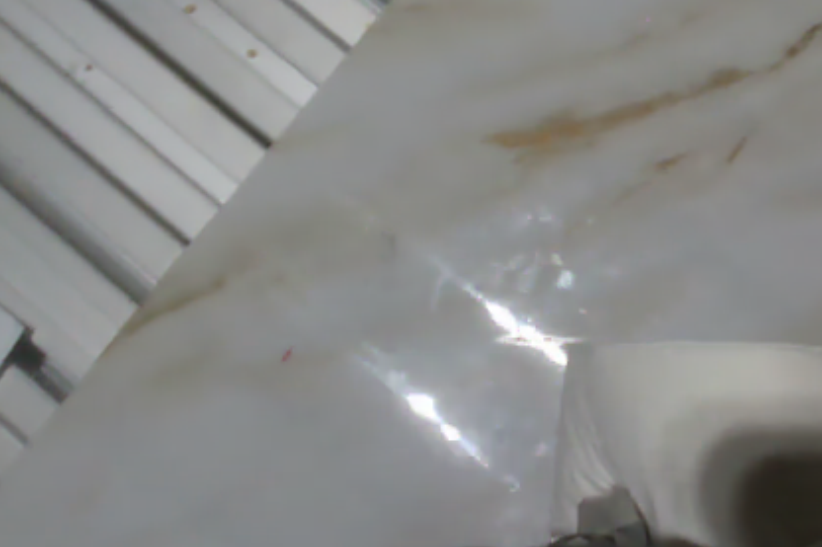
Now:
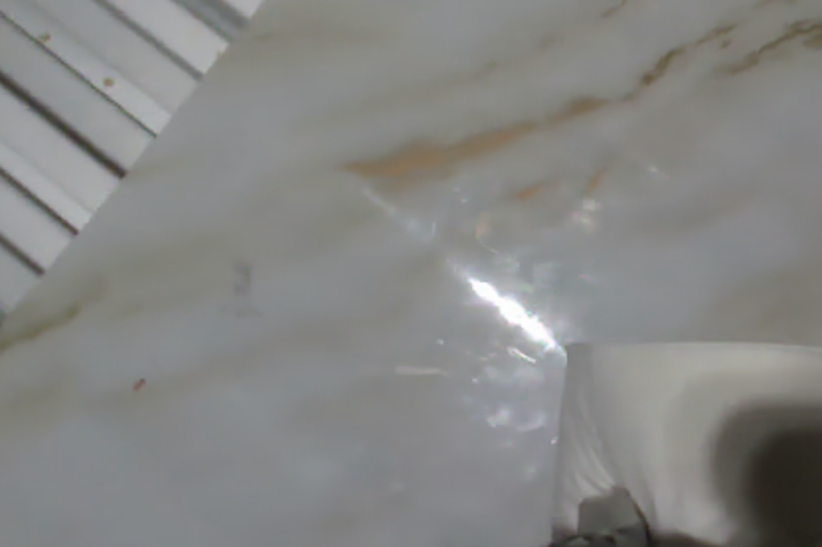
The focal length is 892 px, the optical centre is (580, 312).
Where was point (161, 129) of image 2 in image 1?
[307, 101]
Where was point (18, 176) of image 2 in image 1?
[166, 146]
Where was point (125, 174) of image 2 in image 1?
[271, 145]
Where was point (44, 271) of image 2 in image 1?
[190, 242]
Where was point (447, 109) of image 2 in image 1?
[589, 83]
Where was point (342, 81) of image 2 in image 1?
[485, 56]
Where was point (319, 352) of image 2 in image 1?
[461, 321]
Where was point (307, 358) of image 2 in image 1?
[449, 326]
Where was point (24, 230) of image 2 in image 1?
[172, 198]
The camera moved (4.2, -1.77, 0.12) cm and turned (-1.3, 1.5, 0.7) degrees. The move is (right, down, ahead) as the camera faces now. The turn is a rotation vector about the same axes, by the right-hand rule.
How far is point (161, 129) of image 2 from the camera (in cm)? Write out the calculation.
Match in image 1: (307, 101)
Lens distortion: small
Without the rotation = (307, 101) rotated by (1.3, -1.5, -0.7) degrees = (277, 81)
Disparity in x = 277 − 161 = 116 px
Pixels from centre = 277 − 580 = -303 px
Depth = (focal length × move right − pixels from centre × move ahead) ÷ disparity = (892 × 4.2 − (-303) × 0.12) ÷ 116 = (3746.4 − (-36.36)) ÷ 116 = 3782.76 ÷ 116 = 32.6 cm
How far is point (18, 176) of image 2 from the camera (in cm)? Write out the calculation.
Match in image 1: (166, 146)
Lens distortion: small
Without the rotation = (166, 146) rotated by (1.3, -1.5, -0.7) degrees = (133, 128)
Disparity in x = 133 − 18 = 115 px
Pixels from centre = 133 − 580 = -447 px
Depth = (focal length × move right − pixels from centre × move ahead) ÷ disparity = (892 × 4.2 − (-447) × 0.12) ÷ 115 = (3746.4 − (-53.64)) ÷ 115 = 3800.04 ÷ 115 = 33.0 cm
